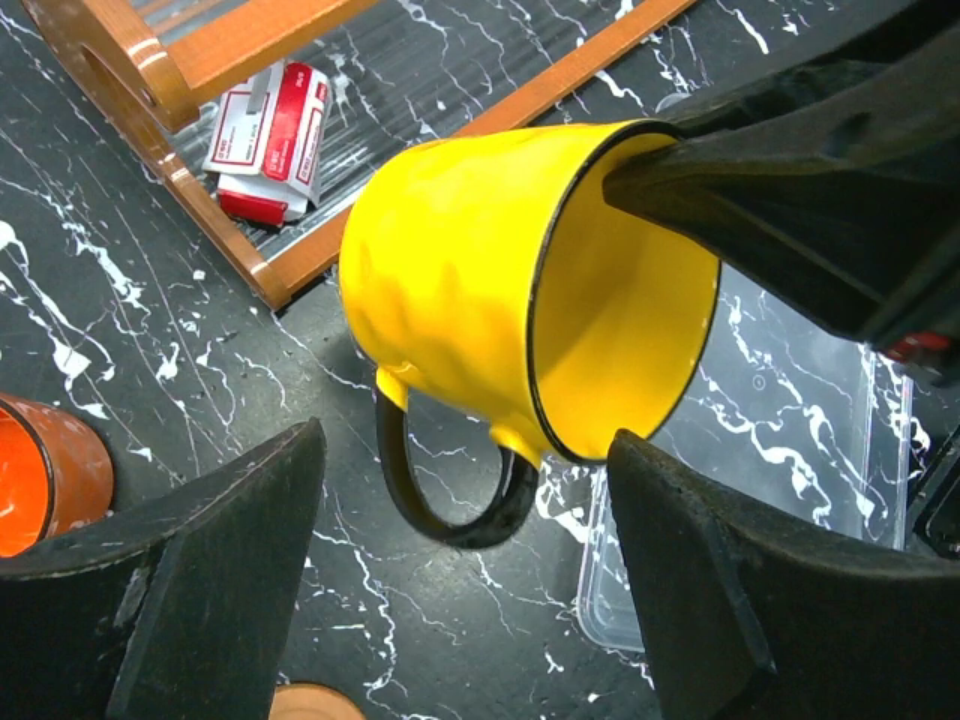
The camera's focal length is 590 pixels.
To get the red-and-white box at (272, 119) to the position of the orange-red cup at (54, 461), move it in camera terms 6 centimeters left, 17 centimeters down and 9 centimeters back.
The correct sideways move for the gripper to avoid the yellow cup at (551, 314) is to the left.
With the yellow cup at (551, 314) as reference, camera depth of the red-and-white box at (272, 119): farther.
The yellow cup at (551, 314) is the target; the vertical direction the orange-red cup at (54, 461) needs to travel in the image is up.
